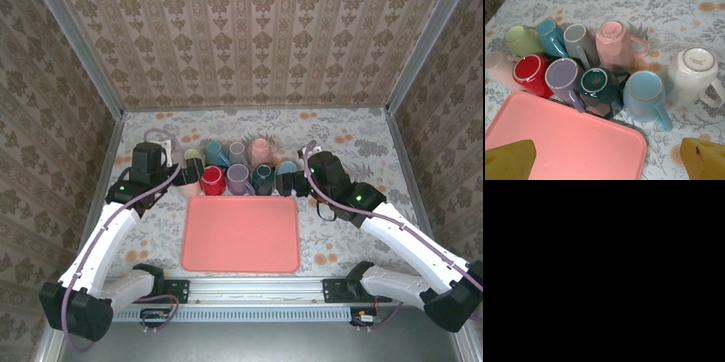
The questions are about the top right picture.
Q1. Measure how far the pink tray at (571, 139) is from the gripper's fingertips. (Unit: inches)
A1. 10.1 in.

